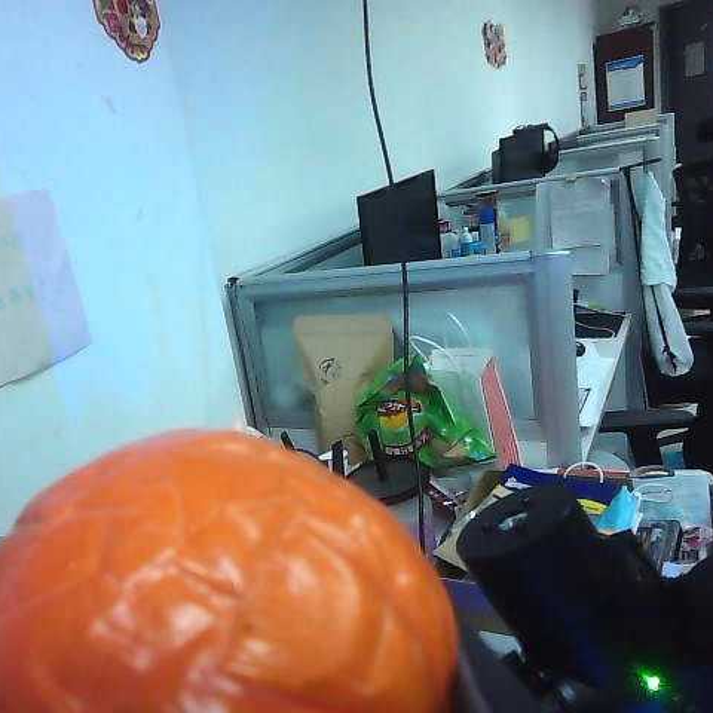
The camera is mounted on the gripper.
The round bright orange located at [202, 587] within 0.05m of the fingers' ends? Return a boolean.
true
